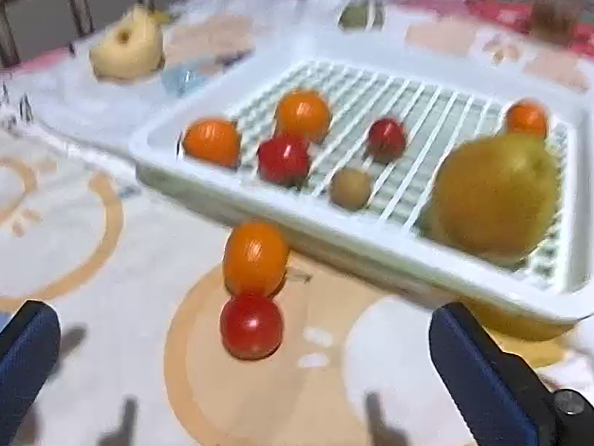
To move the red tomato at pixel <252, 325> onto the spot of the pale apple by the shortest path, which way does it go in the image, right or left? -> left
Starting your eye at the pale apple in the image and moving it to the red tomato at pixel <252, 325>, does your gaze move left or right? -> right
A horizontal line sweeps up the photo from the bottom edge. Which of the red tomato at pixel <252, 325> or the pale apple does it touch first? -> the red tomato
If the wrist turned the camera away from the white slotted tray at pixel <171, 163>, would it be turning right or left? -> right
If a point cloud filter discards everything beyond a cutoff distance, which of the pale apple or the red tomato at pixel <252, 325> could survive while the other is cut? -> the red tomato
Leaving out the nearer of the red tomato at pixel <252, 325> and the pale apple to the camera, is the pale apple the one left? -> yes
